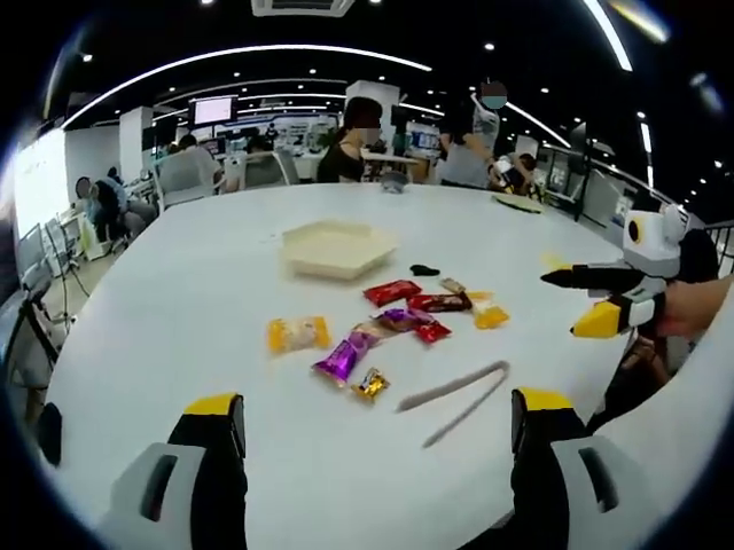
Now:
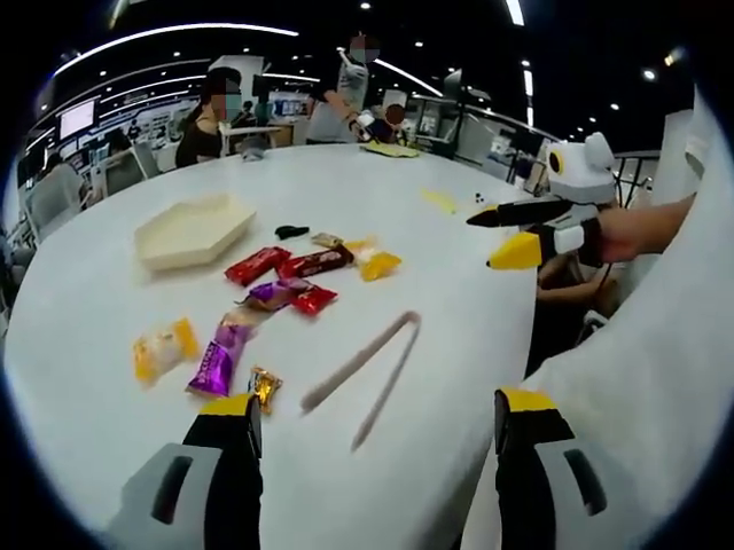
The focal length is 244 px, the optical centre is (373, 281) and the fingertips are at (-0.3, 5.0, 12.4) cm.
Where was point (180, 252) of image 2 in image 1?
[327, 264]
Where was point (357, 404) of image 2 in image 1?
[439, 417]
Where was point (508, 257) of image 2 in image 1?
[589, 325]
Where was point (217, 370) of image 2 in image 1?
[344, 361]
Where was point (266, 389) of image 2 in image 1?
[378, 384]
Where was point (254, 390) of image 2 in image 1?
[368, 383]
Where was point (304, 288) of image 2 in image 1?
[428, 321]
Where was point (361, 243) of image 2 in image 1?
[480, 295]
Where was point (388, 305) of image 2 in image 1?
[488, 351]
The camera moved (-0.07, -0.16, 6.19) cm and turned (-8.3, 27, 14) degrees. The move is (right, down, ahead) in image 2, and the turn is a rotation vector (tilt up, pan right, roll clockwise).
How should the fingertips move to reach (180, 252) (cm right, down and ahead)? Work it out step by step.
Match in image 1: (327, 264)
Lens distortion: too large to triangulate
Depth ≈ 22.3 cm
Right of the camera ≈ -23.2 cm
Down from the camera ≈ -3.5 cm
From the fingertips = (right, down, depth) - fingertips = (-23.2, -3.5, 22.3) - (-0.3, 5.0, 12.4) = (-22.9, -8.5, 9.9) cm
Between the fingers? no
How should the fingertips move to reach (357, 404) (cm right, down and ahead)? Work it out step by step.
Match in image 1: (439, 417)
Lens distortion: too large to triangulate
Depth ≈ 16.8 cm
Right of the camera ≈ -1.2 cm
Down from the camera ≈ 9.3 cm
From the fingertips = (right, down, depth) - fingertips = (-1.2, 9.3, 16.8) - (-0.3, 5.0, 12.4) = (-0.9, 4.3, 4.4) cm
Between the fingers? no
